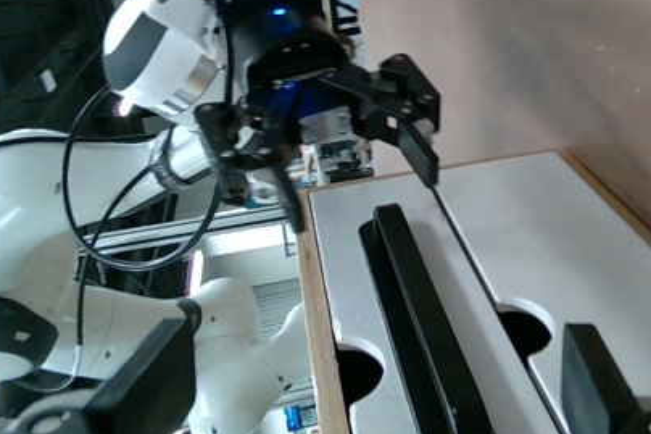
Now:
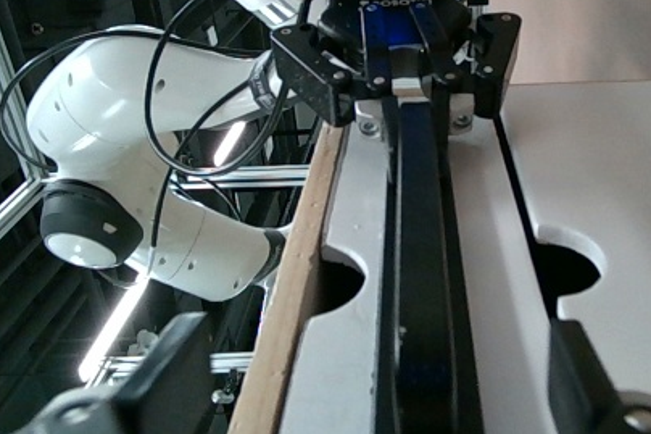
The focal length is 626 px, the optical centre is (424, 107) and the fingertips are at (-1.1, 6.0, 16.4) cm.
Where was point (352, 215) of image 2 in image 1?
[352, 308]
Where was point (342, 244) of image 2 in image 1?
[354, 335]
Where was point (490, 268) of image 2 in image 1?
[475, 339]
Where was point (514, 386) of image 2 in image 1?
out of view
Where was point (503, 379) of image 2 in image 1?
[511, 428]
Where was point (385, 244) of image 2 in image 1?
[390, 331]
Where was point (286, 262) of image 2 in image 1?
[314, 362]
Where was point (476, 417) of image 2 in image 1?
out of view
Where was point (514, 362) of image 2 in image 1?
[514, 414]
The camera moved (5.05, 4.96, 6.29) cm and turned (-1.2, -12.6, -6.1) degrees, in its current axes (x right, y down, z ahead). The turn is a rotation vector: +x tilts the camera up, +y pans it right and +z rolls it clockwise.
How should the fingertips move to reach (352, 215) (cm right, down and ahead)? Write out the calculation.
Match in image 1: (352, 308)
Lens distortion: small
Without the rotation = (352, 308) rotated by (1.2, 12.6, 6.1) degrees = (470, 291)
Parallax in x = 470 - 352 = 118 px
Pixels from centre = 470 - 424 = 46 px
Depth = (focal length × move right - pixels from centre × move ahead) / parallax = (626 × 5.05 - 46 × 6.29) / 118 = (3161.3 - 289.34) / 118 = 2871.96 / 118 = 24.3 cm
Right of the camera = (x - centre x) × depth / focal length = (352 - 424) × 24.3 / 626 = -2.8 cm
Down from the camera = (y - centre y) × depth / focal length = (215 - 107) × 24.3 / 626 = 4.2 cm
From the fingertips = (right, down, depth) - fingertips = (-2.8, 4.2, 24.3) - (-1.1, 6.0, 16.4) = (-1.7, -1.8, 7.9) cm
Between the fingers? no
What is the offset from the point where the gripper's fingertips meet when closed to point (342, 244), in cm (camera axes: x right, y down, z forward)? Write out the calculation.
Match in image 1: (354, 335)
Lens distortion: small
Without the rotation = (354, 335) rotated by (1.2, 12.6, 6.1) degrees = (469, 318)
Parallax in x = 469 - 342 = 127 px
Pixels from centre = 469 - 424 = 45 px
Depth = (focal length × move right - pixels from centre × move ahead) / parallax = (626 × 5.05 - 45 × 6.29) / 127 = (3161.3 - 283.05) / 127 = 2878.25 / 127 = 22.7 cm
Right of the camera = (x - centre x) × depth / focal length = (342 - 424) × 22.7 / 626 = -3.0 cm
Down from the camera = (y - centre y) × depth / focal length = (244 - 107) × 22.7 / 626 = 5.0 cm
From the fingertips = (right, down, depth) - fingertips = (-3.0, 5.0, 22.7) - (-1.1, 6.0, 16.4) = (-1.9, -1.0, 6.3) cm
Between the fingers? no
